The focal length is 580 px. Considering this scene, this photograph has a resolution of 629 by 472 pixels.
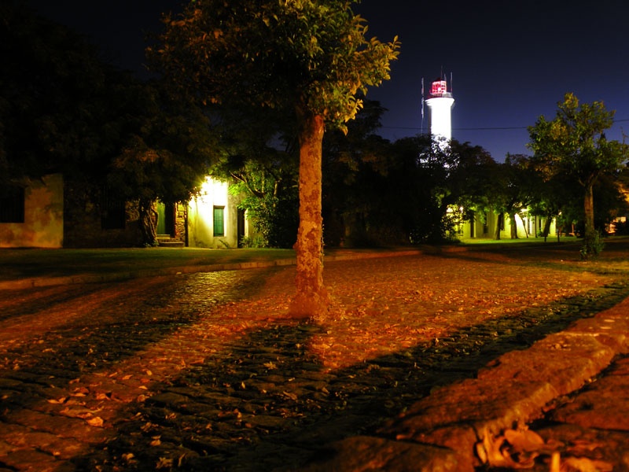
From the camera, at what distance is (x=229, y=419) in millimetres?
3760

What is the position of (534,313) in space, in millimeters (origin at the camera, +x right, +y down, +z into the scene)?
(3040, 1071, 8008)

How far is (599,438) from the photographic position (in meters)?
2.91

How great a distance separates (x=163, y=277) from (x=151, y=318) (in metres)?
6.48

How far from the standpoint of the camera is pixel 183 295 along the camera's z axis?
10648mm

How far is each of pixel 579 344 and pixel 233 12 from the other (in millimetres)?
5248

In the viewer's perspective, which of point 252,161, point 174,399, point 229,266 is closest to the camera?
point 174,399

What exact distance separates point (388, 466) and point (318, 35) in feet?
17.8

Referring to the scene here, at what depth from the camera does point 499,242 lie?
40344mm

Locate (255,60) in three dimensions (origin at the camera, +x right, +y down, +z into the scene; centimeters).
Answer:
(-76, -224, 739)

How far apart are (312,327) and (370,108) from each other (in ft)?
68.5

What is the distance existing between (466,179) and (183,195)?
53.0 ft

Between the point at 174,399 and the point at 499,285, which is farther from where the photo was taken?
the point at 499,285

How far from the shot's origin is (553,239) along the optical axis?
165 feet

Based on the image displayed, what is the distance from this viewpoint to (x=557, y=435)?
2982mm

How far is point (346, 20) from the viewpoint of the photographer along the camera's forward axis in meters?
7.03

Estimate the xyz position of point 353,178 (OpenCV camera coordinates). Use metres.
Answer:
(1.73, -2.56, 25.69)

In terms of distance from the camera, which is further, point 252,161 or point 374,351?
point 252,161

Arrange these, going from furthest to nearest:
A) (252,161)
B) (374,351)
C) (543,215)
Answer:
(543,215)
(252,161)
(374,351)

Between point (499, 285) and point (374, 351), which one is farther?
point (499, 285)

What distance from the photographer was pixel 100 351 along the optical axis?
5.90 metres

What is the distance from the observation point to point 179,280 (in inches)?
535

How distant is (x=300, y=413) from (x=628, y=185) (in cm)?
5016
